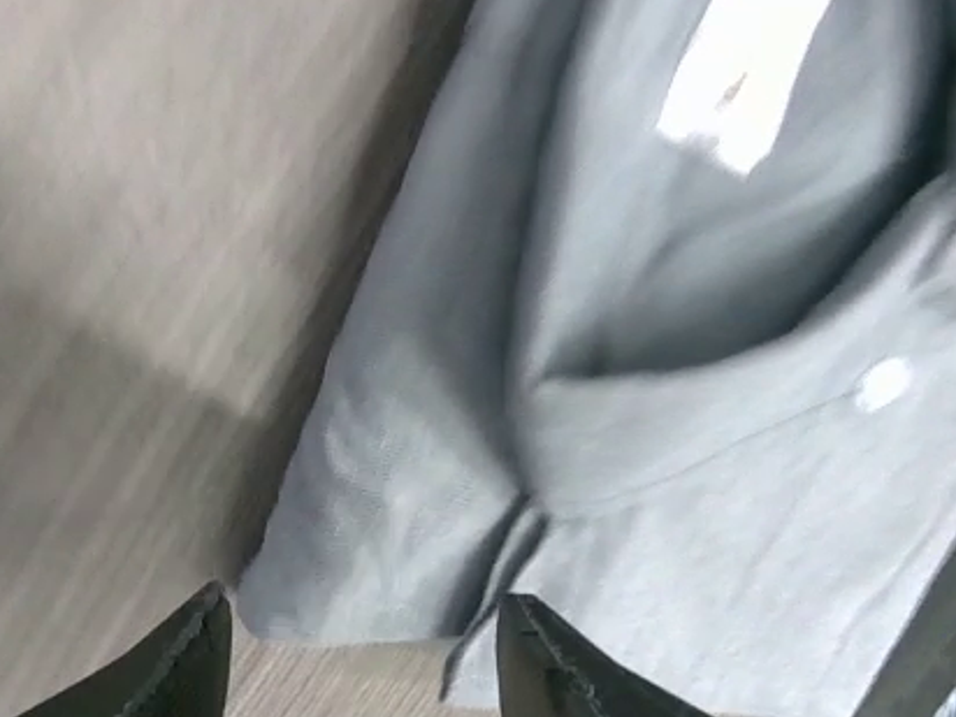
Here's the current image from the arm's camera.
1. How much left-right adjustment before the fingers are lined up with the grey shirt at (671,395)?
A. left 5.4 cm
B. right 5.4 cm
B
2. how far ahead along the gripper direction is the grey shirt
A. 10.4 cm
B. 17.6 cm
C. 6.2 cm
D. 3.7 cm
D
